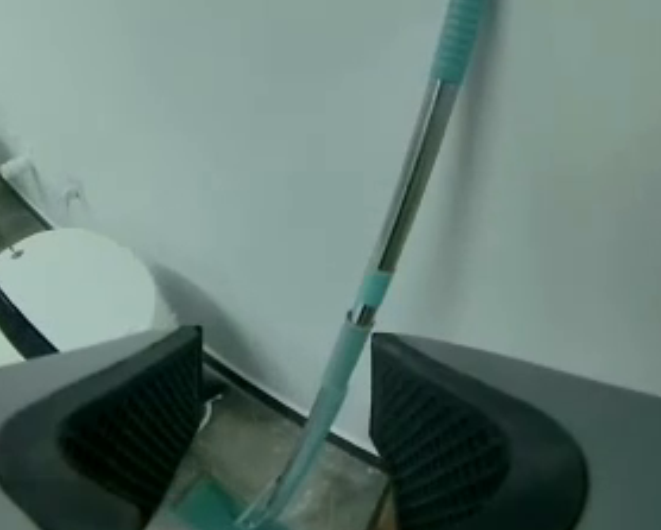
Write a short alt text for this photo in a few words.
Gripper near a teal-and-silver pole by a wall

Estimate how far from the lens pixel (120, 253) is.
The z-distance from the camera to pixel (120, 253) is 54.9 centimeters.

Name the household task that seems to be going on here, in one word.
Cleaning

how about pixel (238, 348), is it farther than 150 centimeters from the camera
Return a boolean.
False

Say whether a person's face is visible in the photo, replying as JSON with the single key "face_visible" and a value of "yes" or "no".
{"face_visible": "no"}

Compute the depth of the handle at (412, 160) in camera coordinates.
The distance from the camera to the handle at (412, 160) is 26.6 centimeters.

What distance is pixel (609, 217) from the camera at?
In camera coordinates, pixel (609, 217) has a depth of 26.2 centimeters.

